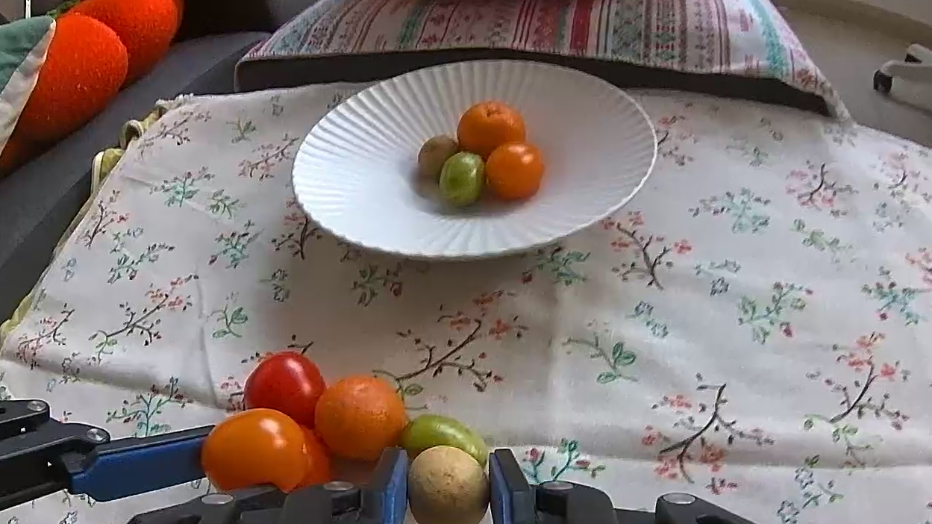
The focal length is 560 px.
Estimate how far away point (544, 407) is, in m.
0.229
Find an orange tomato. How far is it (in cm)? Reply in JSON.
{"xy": [515, 168], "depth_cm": 30.4}
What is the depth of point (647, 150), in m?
0.279
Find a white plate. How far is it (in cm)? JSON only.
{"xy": [358, 184], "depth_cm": 31.9}
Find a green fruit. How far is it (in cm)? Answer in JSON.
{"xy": [428, 431], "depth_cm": 20.8}
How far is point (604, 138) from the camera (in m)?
0.311
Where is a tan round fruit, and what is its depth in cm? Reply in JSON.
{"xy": [449, 484], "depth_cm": 13.3}
